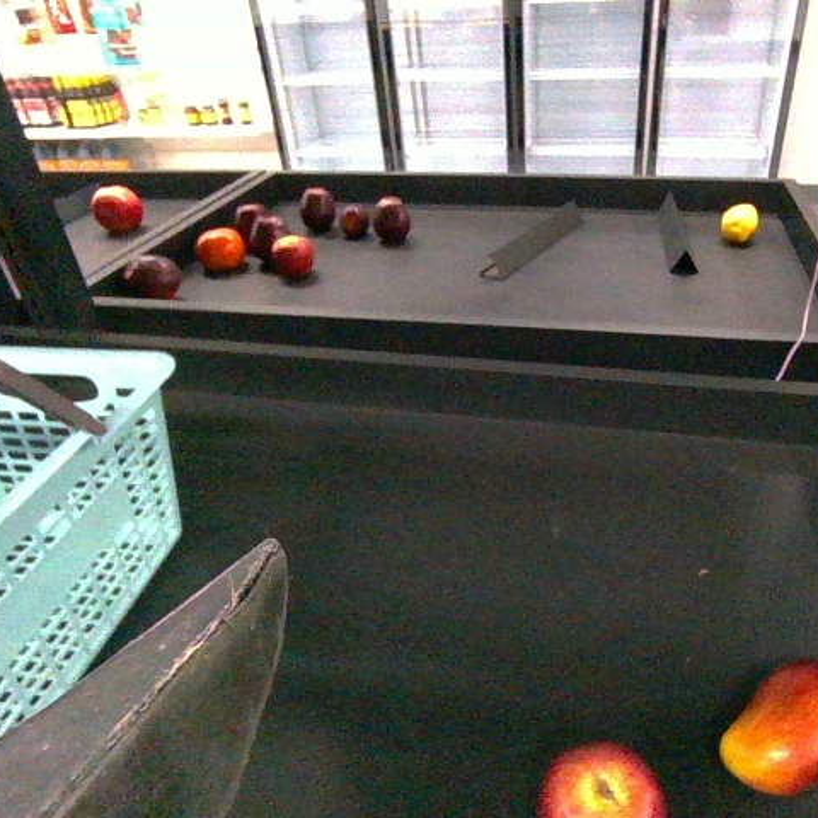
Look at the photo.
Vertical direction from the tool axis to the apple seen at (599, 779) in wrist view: down
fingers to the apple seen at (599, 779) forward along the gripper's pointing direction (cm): 16.7
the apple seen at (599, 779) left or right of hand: right
